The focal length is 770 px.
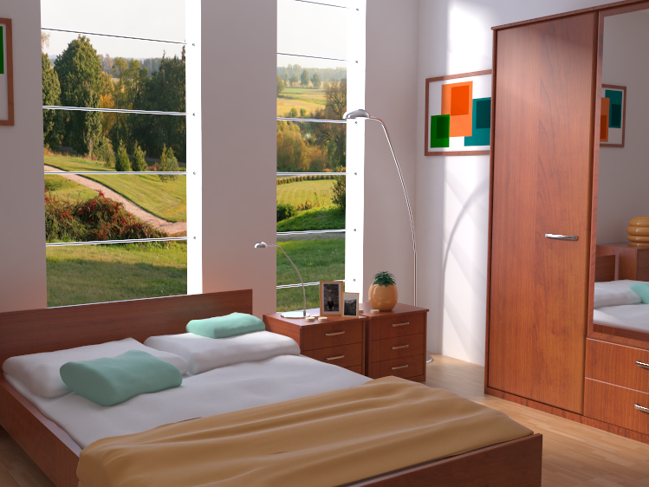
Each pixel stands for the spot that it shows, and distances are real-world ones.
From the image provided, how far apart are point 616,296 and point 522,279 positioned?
1.77 feet

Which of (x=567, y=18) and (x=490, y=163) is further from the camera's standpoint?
(x=490, y=163)

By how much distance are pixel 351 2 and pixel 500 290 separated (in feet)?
7.16

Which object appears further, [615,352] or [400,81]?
[400,81]

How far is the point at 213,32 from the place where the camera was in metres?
4.32

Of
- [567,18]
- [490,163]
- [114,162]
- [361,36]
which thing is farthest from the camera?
[114,162]

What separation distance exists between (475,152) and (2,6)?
2.85 m

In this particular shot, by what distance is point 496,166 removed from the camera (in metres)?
4.16

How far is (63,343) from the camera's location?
12.1 ft

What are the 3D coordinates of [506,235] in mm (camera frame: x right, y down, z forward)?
(964, -44, 4139)

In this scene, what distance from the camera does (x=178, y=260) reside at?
21.3ft

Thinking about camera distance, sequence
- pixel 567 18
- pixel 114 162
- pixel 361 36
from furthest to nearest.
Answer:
pixel 114 162 → pixel 361 36 → pixel 567 18

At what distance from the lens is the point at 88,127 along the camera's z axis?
19.8 ft

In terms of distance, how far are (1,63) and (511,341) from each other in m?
2.96

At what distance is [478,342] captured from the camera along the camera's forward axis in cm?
495

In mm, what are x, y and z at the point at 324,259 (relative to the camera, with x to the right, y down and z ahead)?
(-2, 145, 6971)

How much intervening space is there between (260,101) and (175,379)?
76.9 inches

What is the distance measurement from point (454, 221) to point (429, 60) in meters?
1.10

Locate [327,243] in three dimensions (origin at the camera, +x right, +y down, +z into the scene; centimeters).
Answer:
(2, 0, 696)

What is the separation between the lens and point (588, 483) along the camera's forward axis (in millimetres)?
3094

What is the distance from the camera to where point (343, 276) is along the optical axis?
7030 mm

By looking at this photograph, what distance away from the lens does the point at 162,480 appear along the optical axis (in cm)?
221

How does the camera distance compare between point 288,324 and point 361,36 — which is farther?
point 361,36
